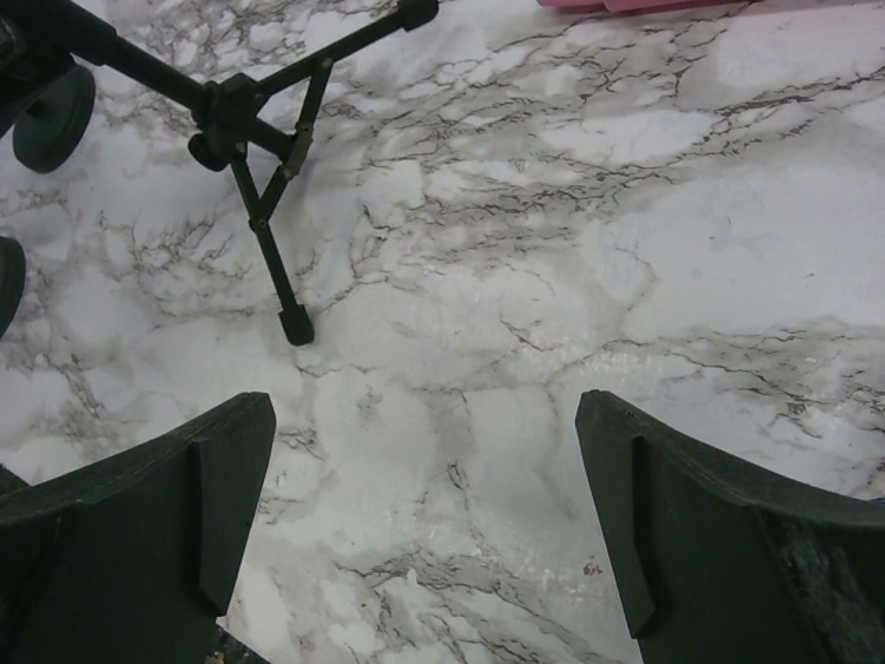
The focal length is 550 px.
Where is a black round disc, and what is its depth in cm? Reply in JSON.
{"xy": [47, 134], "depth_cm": 48.8}
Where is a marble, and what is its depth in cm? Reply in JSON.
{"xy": [545, 206], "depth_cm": 25.5}
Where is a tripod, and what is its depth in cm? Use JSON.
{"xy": [60, 26], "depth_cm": 21.8}
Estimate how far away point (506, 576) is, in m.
0.228
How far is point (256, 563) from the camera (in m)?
0.292
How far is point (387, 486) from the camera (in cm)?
26.4
